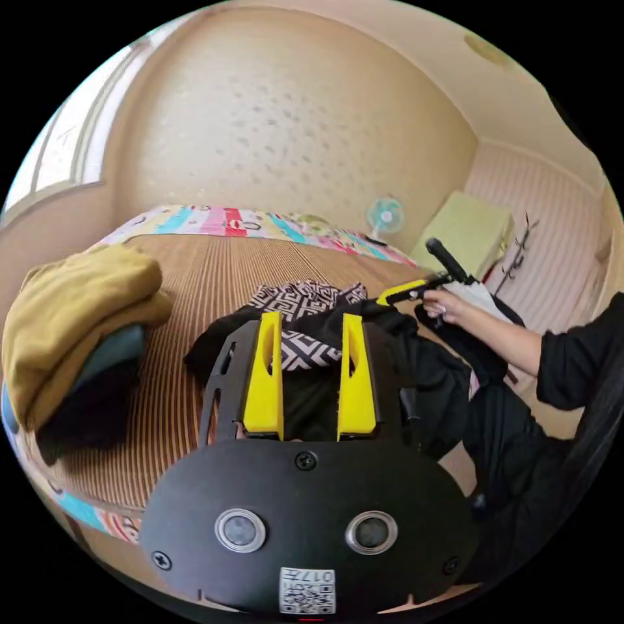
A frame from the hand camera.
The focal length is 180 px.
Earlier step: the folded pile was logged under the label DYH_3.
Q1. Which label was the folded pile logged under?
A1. DYH_3

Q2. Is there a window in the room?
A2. Yes, on the left.

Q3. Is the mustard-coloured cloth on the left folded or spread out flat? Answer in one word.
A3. Folded

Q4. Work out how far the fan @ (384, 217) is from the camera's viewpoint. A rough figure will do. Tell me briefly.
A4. Its depth is about 1.53 m.

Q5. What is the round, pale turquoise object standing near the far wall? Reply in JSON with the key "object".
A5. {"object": "fan"}

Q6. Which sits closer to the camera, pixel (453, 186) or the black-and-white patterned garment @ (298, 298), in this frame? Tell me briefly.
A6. The black-and-white patterned garment @ (298, 298) is closer.

